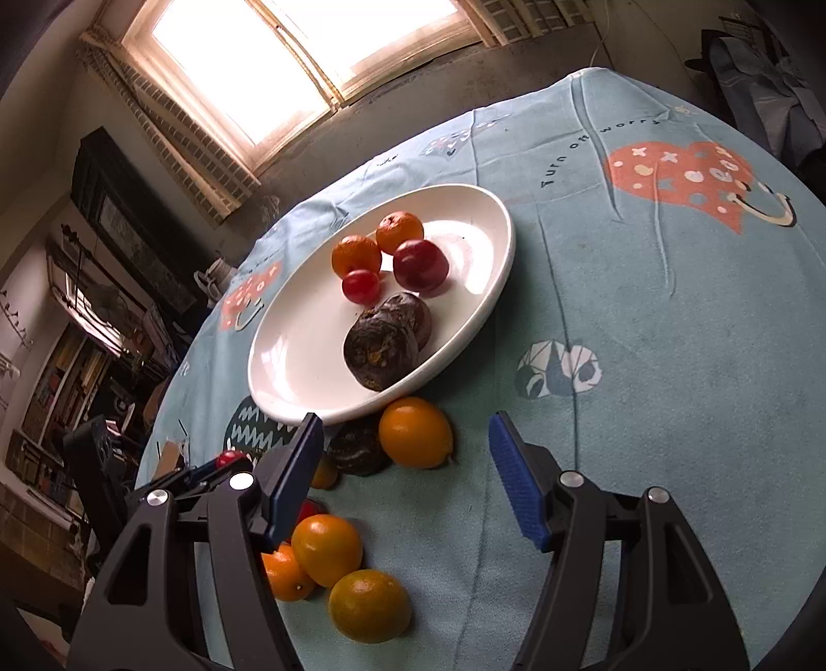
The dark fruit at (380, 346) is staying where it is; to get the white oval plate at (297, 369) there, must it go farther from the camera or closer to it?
closer
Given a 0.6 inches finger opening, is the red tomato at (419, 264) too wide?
Yes
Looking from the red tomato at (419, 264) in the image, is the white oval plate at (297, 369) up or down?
down
